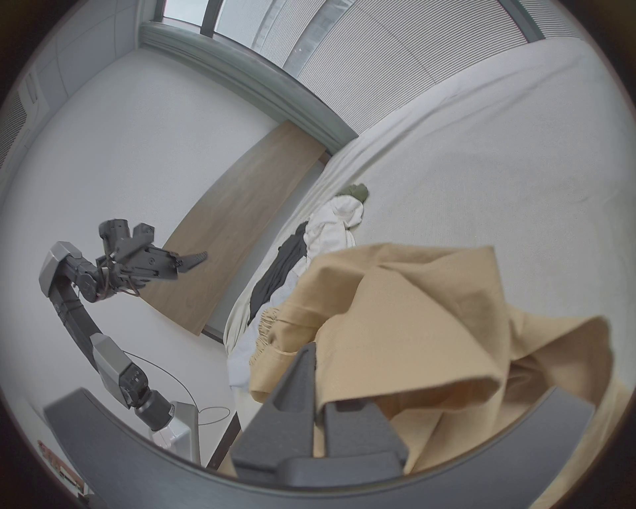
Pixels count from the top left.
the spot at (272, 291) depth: 446 millimetres
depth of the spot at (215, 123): 896 millimetres
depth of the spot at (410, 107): 557 millimetres
